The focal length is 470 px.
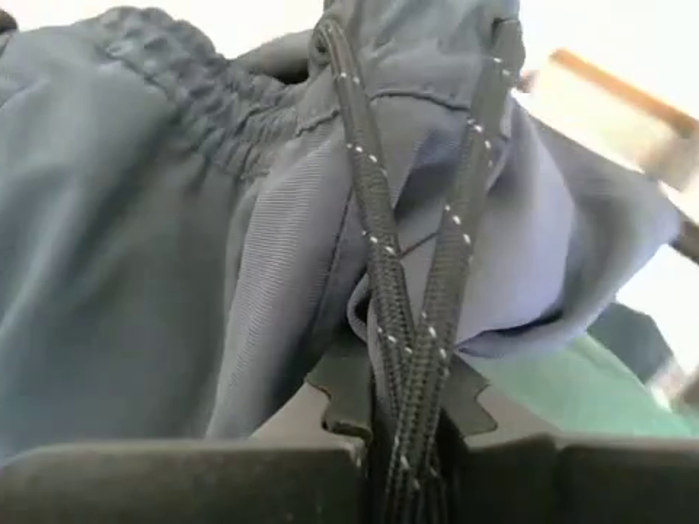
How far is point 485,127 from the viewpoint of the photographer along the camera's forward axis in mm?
100

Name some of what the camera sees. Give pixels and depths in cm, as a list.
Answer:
- elastic waistband [178,66]: 15.1 cm
- drawstring [367,175]: 9.6 cm

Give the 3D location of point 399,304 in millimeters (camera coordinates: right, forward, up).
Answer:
(9, 85, -8)

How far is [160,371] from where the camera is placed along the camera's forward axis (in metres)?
0.14

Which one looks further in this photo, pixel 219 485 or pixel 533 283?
pixel 533 283

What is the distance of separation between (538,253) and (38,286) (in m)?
0.13

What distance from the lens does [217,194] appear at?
14.7cm

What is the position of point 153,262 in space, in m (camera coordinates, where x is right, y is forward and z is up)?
(-0.059, 0.141, 0.000)

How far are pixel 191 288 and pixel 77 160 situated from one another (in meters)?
0.05

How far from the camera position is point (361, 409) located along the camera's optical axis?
2.60 inches

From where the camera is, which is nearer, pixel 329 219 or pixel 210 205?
pixel 329 219

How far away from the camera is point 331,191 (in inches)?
4.00

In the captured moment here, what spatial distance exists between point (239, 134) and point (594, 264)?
4.46 inches

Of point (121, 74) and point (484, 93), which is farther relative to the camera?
point (121, 74)

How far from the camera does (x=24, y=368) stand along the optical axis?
12.6 centimetres

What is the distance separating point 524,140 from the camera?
0.375 ft

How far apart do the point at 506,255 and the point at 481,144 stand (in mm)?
27

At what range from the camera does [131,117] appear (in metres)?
0.14
